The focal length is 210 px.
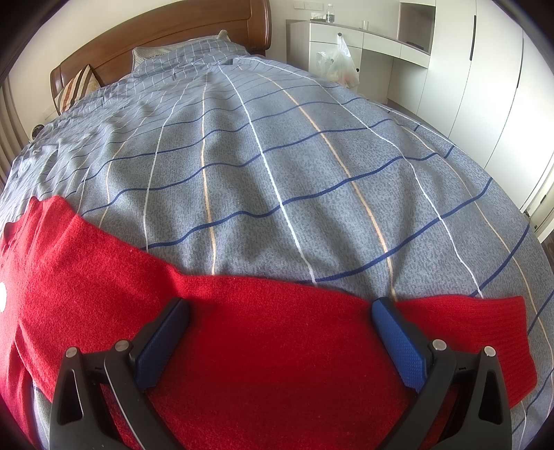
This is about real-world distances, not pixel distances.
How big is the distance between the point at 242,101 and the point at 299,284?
22.0cm

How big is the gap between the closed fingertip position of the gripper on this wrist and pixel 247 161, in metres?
0.100

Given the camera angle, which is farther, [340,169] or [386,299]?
[340,169]

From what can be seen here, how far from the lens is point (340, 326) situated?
0.288 feet

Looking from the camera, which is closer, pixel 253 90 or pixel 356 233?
pixel 356 233

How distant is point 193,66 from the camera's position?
63.5 cm

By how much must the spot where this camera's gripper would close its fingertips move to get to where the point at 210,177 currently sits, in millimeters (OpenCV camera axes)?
(-50, -80, 14)

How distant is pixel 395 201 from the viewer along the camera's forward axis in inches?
4.64

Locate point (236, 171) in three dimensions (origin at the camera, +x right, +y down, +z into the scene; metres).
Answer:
(-0.031, -0.049, 0.146)

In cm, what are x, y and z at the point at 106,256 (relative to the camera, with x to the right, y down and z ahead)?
(-10.7, 1.1, 10.0)

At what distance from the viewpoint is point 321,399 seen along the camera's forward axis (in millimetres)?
65

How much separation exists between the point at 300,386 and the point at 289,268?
54 mm

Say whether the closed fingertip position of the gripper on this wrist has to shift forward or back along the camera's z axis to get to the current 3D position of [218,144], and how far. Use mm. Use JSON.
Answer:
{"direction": "forward", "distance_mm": 36}

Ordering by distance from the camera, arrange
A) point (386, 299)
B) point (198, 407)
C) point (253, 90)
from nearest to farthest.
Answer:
point (198, 407) → point (386, 299) → point (253, 90)

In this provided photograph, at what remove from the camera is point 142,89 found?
589mm

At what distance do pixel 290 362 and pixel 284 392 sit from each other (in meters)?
0.014

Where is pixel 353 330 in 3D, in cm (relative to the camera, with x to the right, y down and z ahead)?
(3.4, 4.2, 8.7)

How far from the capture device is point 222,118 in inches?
7.48

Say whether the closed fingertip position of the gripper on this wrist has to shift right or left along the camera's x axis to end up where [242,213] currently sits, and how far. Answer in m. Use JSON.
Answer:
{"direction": "left", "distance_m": 0.023}

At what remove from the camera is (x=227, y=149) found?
0.162 m

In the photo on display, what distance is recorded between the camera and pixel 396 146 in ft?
0.472

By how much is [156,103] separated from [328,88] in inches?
12.97

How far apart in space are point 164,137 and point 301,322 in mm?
211

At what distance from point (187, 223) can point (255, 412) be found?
4.20 inches

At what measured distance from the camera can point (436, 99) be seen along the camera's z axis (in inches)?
46.36

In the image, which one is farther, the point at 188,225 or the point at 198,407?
the point at 188,225

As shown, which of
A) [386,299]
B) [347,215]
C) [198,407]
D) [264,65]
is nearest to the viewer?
[198,407]
